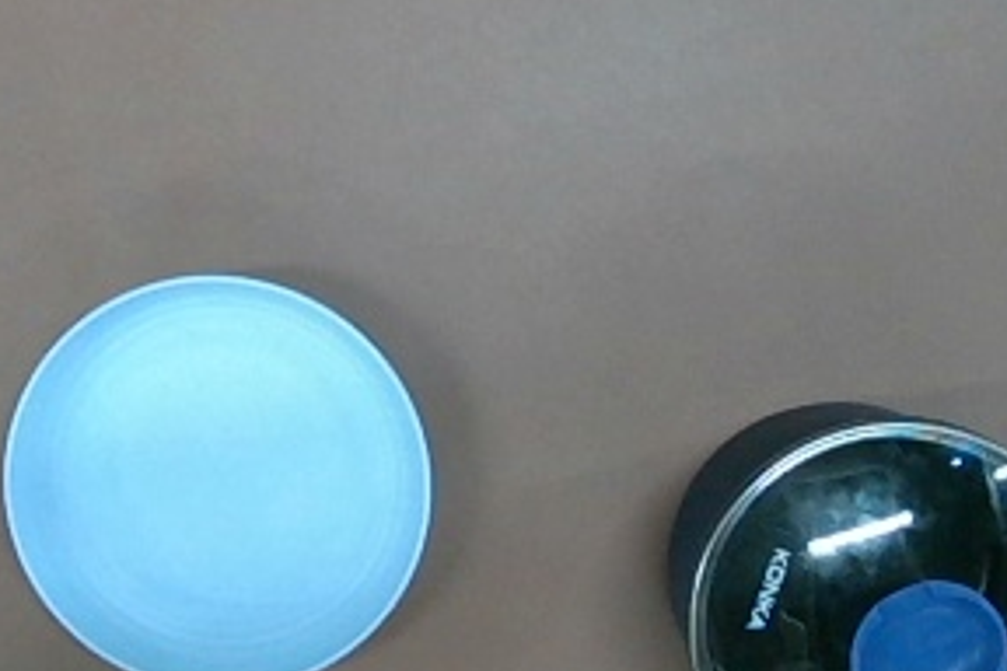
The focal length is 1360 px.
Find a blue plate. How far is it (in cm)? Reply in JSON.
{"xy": [215, 484], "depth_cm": 65.0}
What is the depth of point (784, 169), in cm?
63.1
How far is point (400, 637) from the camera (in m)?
0.66
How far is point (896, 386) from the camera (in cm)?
64.1
